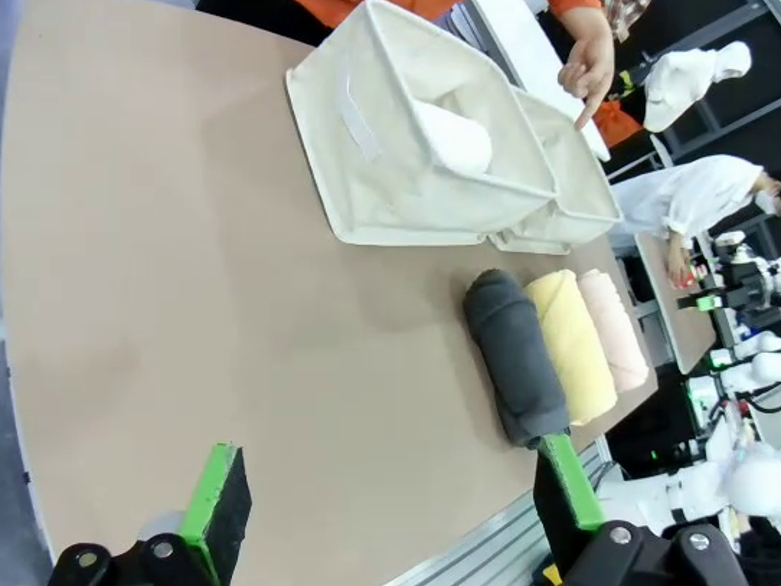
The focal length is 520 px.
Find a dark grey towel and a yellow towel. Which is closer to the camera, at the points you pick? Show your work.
Dark grey towel: pixel (502, 316), depth ≈ 57.2 cm
Yellow towel: pixel (568, 330), depth ≈ 69.2 cm
Depths: 57.2 < 69.2
Closer: dark grey towel
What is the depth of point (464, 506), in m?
0.496
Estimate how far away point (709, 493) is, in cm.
82.2
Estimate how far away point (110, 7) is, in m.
0.399
